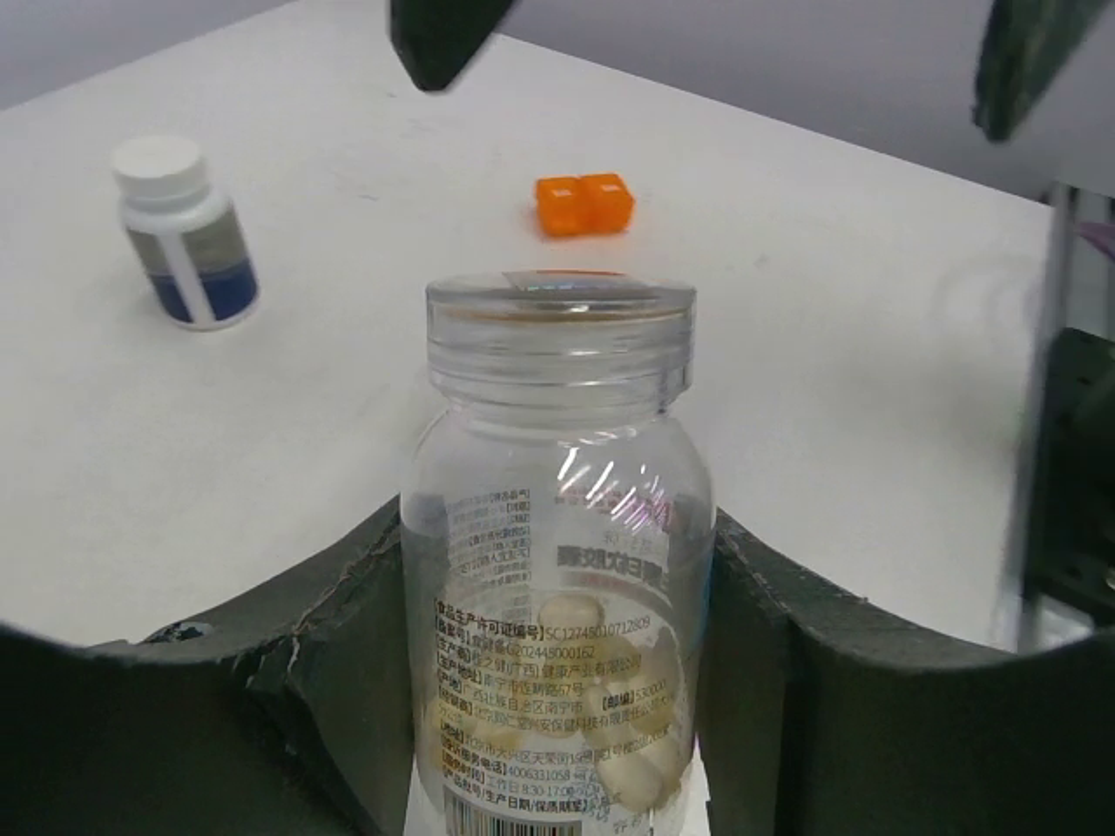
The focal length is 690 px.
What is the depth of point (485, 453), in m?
0.10
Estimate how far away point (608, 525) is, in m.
0.10
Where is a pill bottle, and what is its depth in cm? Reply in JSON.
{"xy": [560, 492], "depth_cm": 9.4}
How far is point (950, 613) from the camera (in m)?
0.29
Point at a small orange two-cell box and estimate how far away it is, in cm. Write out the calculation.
Position in the image: (594, 204)
Opposite edges: (536, 209), (634, 201)
Size in pixels = √((634 − 536)² + (209 − 201)²) = 98 px
Real size ≈ 6.2 cm
Distance from the camera = focal length × real size / size in pixels = 690 × 6.2 / 98 = 43.7 cm
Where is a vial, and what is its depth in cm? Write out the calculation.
Position in the image: (180, 218)
Opposite edges: (136, 252), (232, 208)
Size in pixels = √((232 − 136)² + (252 − 208)²) = 106 px
Real size ≈ 5.0 cm
Distance from the camera = focal length × real size / size in pixels = 690 × 5.0 / 106 = 32.5 cm
